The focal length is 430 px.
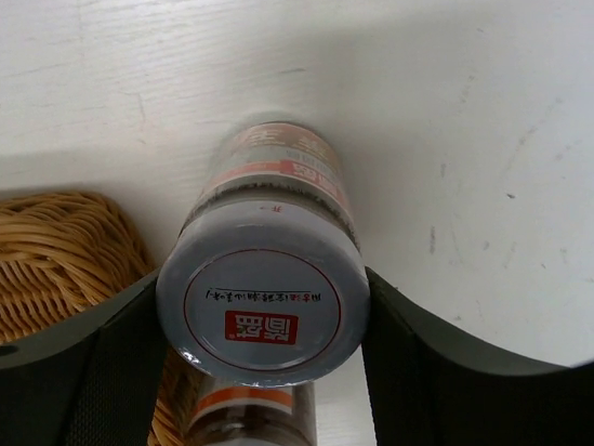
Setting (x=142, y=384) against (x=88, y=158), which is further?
(x=88, y=158)

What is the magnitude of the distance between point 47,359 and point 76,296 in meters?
0.100

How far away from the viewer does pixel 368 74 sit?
18.3 cm

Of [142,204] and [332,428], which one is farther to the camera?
[332,428]

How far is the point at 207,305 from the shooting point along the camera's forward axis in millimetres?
117

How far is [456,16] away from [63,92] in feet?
0.561

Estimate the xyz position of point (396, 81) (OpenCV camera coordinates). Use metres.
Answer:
(0.043, -0.061, 0.185)

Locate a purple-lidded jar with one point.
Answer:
(263, 309)

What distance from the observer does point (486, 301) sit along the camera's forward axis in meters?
0.239

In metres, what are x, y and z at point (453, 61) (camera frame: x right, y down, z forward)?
(0.066, -0.069, 0.181)

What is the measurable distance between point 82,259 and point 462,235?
17.7 centimetres

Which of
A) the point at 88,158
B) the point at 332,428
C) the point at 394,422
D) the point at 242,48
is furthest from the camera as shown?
the point at 332,428

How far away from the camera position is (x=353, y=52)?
179 millimetres

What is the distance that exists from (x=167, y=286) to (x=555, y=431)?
95mm

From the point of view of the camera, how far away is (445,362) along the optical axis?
70 millimetres

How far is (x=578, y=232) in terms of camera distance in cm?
22.0

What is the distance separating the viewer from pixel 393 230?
0.218 meters

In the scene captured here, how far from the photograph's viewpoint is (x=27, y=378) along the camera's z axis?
0.201 ft
